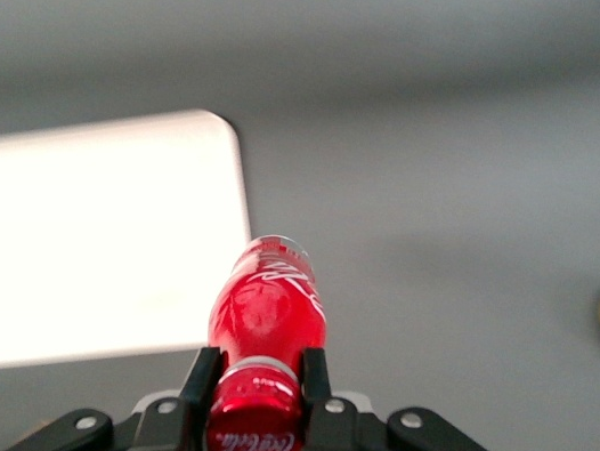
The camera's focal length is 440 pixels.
Locate the red cap with one point. If something is missing from the image, reply missing. Answer: (252,445)
Determine the distance from the point at (108,232) to the coke bottle at (264,311). Report lengths in inches. Digits only. If something is missing from the image, reply missing. Answer: 15.9
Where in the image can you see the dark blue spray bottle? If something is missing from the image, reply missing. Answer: missing
